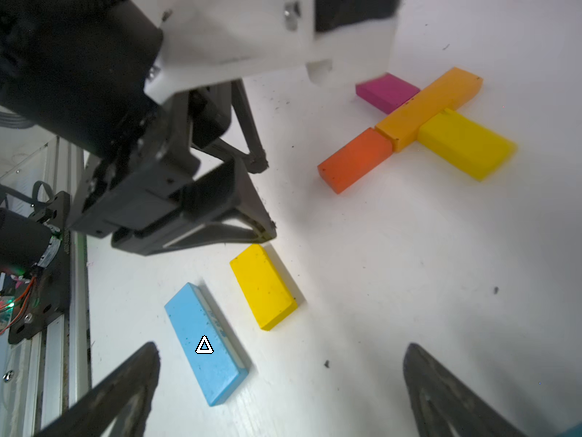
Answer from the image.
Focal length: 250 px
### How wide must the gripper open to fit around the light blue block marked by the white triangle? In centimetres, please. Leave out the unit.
3.3

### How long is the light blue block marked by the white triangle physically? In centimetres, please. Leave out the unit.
8.6

